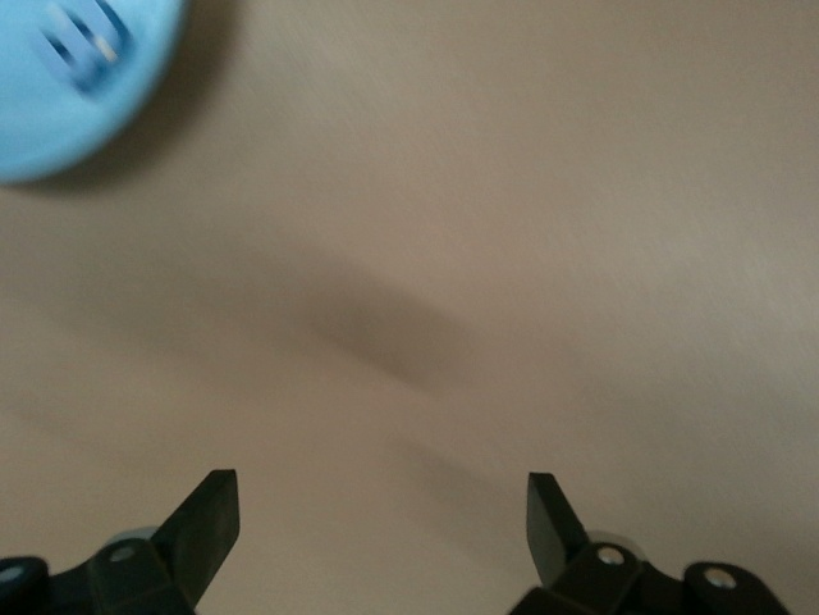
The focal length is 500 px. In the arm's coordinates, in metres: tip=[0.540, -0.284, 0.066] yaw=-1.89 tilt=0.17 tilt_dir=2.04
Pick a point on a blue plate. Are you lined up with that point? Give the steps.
Blue plate: pixel (83, 63)
Where the gripper would land: (409, 412)
Gap right in the picture ≈ -0.131 m
Gap up in the picture ≈ 0.156 m
Picture right, in the arm's axes = (cos(yaw), sin(yaw)) = (cos(-1.89), sin(-1.89)) = (-0.314, -0.949)
Picture up, in the arm's axes = (-sin(yaw), cos(yaw)) = (0.949, -0.314)
Move = gap right · picture right + gap up · picture up = -0.131 · (-0.314, -0.949) + 0.156 · (0.949, -0.314) = (0.189, 0.075) m
New position = tip + move = (0.540, -0.284) + (0.189, 0.075) = (0.729, -0.209) m
Length of the move = √(0.189² + 0.075²) = 0.203 m
Lined up (within 0.02 m)? 0.203 ≥ 0.02, so no
